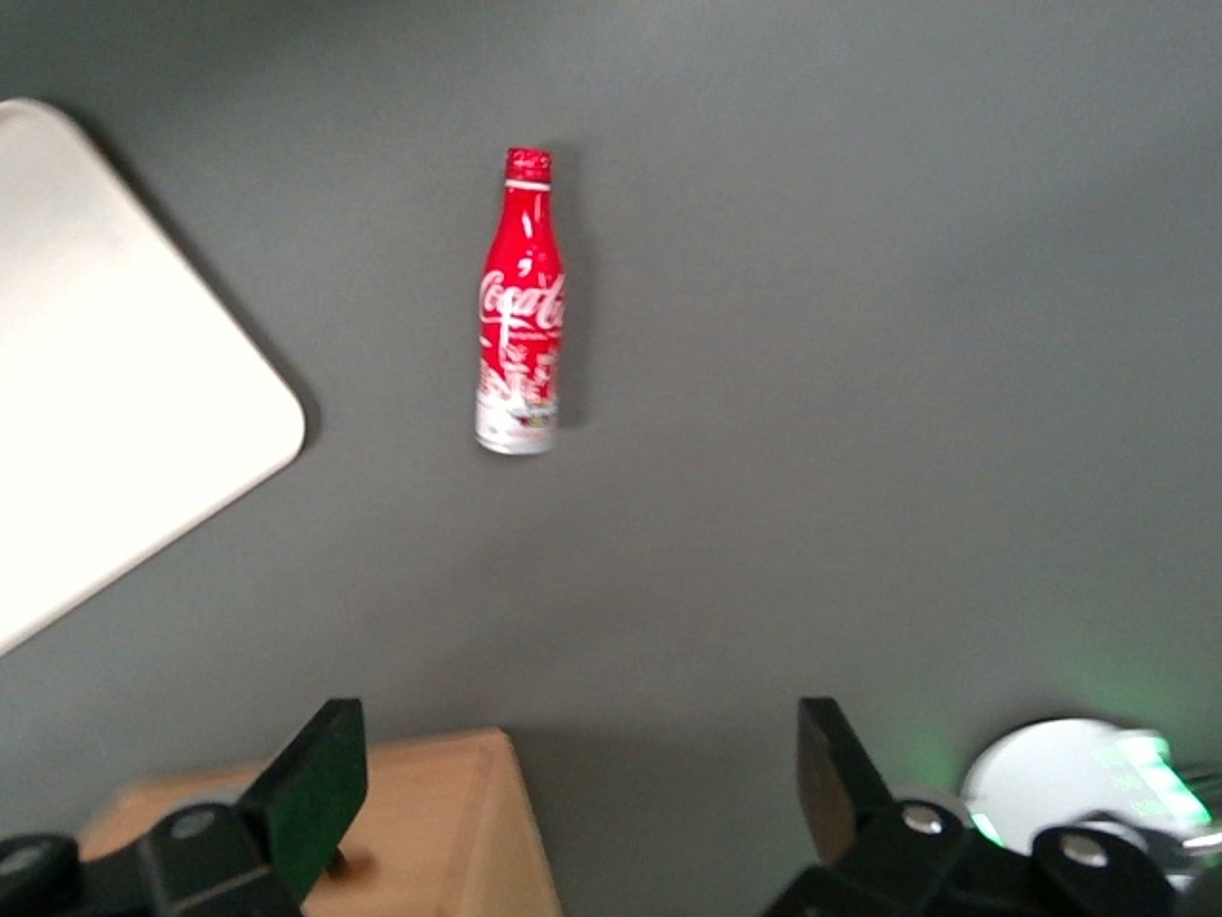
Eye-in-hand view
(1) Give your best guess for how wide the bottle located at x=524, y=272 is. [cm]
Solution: 5.2 cm
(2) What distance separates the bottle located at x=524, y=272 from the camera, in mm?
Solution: 446 mm
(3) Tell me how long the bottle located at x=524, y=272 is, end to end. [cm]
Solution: 18.7 cm
